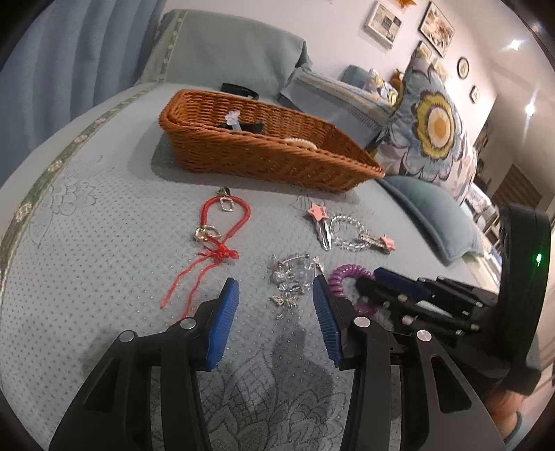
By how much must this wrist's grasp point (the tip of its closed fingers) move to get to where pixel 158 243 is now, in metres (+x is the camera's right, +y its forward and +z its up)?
(-0.088, 0.010, 0.024)

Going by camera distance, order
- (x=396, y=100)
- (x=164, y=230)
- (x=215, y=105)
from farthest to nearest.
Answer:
(x=396, y=100) > (x=215, y=105) > (x=164, y=230)

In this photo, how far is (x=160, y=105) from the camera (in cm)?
38.3

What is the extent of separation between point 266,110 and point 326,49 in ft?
4.059

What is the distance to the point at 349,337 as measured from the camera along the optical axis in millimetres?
70

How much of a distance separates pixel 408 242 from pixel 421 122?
31.8 centimetres

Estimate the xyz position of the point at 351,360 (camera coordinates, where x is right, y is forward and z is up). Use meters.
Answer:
(0.027, 0.062, -0.047)

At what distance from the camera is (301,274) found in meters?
0.167

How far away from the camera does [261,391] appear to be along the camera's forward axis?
0.095 meters

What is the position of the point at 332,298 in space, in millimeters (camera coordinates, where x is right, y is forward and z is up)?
(26, 95, -33)

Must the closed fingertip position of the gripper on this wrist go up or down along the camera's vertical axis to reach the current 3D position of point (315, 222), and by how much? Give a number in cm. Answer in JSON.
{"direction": "up", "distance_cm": 4.2}

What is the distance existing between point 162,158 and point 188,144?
6.8cm

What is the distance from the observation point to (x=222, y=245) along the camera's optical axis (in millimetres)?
153

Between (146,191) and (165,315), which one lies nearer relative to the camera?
(165,315)

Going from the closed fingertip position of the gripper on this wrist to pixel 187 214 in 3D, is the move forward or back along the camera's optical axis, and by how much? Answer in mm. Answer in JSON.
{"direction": "forward", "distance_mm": 40}

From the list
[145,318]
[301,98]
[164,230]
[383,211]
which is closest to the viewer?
[145,318]

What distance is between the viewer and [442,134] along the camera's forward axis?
384 millimetres

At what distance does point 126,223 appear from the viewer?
0.141m

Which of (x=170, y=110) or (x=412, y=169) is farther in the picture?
(x=412, y=169)

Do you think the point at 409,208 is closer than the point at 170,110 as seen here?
No

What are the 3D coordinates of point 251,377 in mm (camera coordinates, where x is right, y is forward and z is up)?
(-15, 100, -84)

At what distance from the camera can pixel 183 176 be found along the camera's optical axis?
0.678 ft

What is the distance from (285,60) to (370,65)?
76.0 centimetres

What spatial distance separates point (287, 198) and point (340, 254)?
8.8cm

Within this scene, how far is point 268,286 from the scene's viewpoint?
150 millimetres

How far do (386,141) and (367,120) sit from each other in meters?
0.142

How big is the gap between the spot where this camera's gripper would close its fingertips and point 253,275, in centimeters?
2.8
